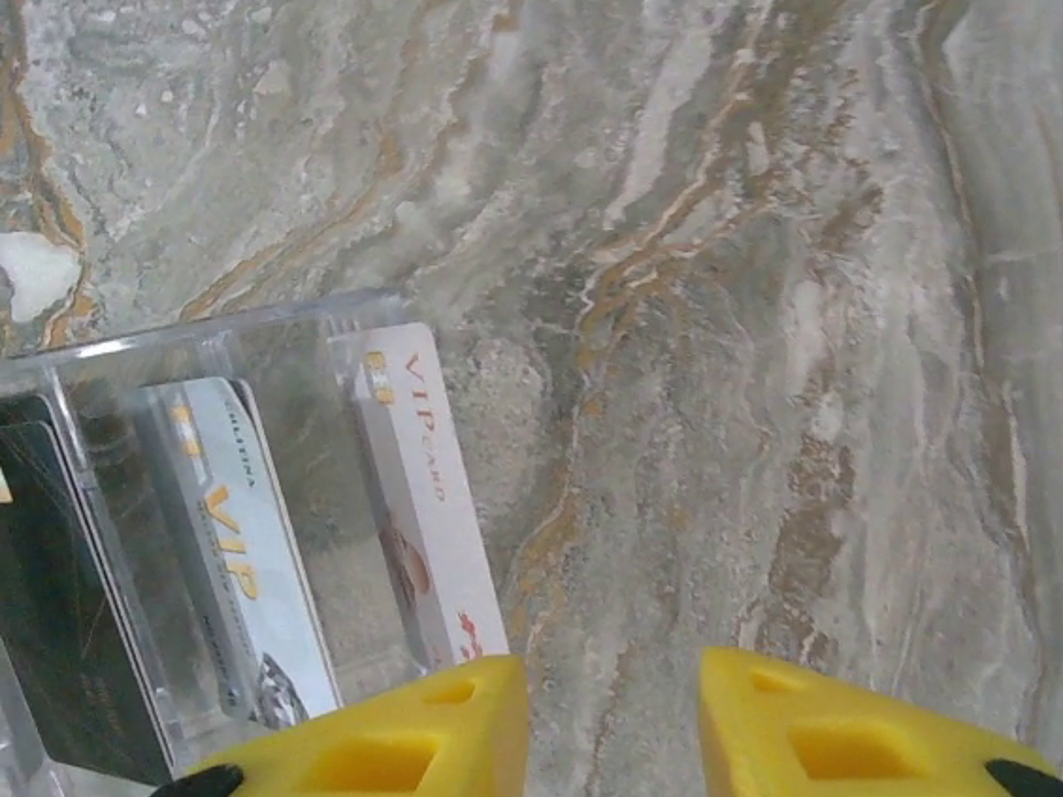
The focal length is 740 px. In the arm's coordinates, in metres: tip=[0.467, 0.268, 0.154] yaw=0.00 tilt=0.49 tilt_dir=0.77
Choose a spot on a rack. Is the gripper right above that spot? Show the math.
Rack: pixel (208, 387)
Where the gripper would land: (449, 483)
Offset right in the picture: about -0.055 m
Offset up in the picture: about 0.034 m
Picture right, in the arm's axes = (cos(yaw), sin(yaw)) = (cos(0.00), sin(0.00)) = (1.000, 0.000)
Picture up, in the arm's axes = (-sin(yaw), cos(yaw)) = (0.000, 1.000)
Move = offset right * picture right + offset up * picture up = -0.055 * (1.000, 0.000) + 0.034 * (0.000, 1.000) = (-0.055, 0.034) m
Target = tip + move = (0.467, 0.268) + (-0.055, 0.034) = (0.412, 0.302) m
Distance to move = sqrt((-0.055)^2 + 0.034^2) = 0.065 m
Lined up (within 0.02 m)? 0.065 >= 0.02, so no
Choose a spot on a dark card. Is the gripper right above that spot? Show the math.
Dark card: pixel (66, 613)
Where the gripper would land: (449, 483)
Offset right in the picture: about -0.089 m
Offset up in the picture: about -0.015 m
Picture right, in the arm's axes = (cos(yaw), sin(yaw)) = (cos(0.00), sin(0.00)) = (1.000, 0.000)
Picture up, in the arm's axes = (-sin(yaw), cos(yaw)) = (0.000, 1.000)
Move = offset right * picture right + offset up * picture up = -0.089 * (1.000, 0.000) + (-0.015) * (0.000, 1.000) = (-0.089, -0.015) m
Target = tip + move = (0.467, 0.268) + (-0.089, -0.015) = (0.378, 0.253) m
Distance to move = sqrt((-0.089)^2 + (-0.015)^2) = 0.090 m
Lined up (within 0.02 m)? 0.090 >= 0.02, so no
